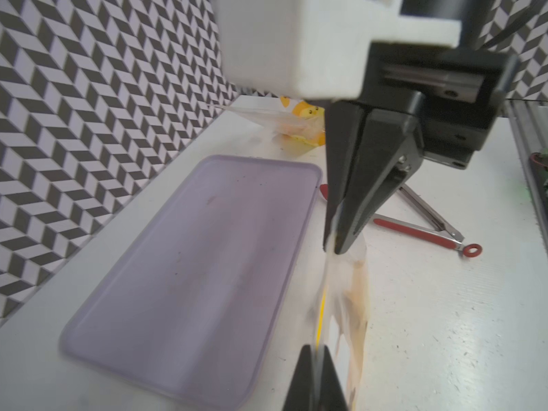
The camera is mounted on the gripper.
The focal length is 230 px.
What depth would a depth sensor at the camera report for the spot at column 99, row 233? Roughly is fine.
=> 457 mm
What depth would a depth sensor at the camera report for the spot at column 524, row 364? Roughly is fine.
=> 205 mm
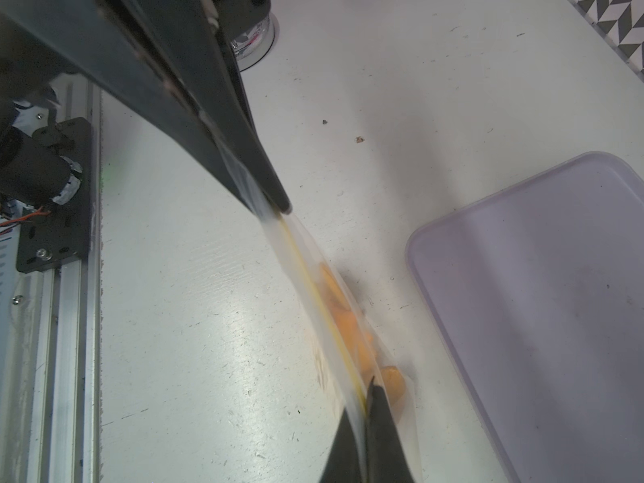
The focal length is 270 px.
What depth would a depth sensor at the camera report for the spot at column 568, row 377? Roughly is fine.
=> 229 mm
What depth would a depth sensor at the camera report for the spot at column 460, row 315? Roughly is fine.
=> 260 mm
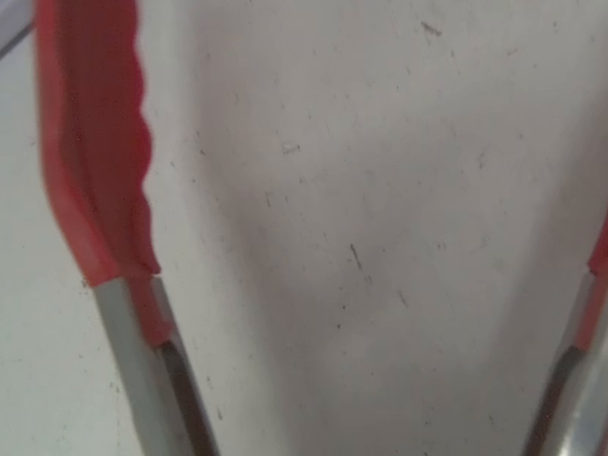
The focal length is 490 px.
What depth would a depth sensor at the camera report for the spot at column 300, row 231? Roughly is fine.
=> 125 mm
What depth would a depth sensor at the camera report for the spot at column 391, row 86? Roughly is fine.
=> 120 mm
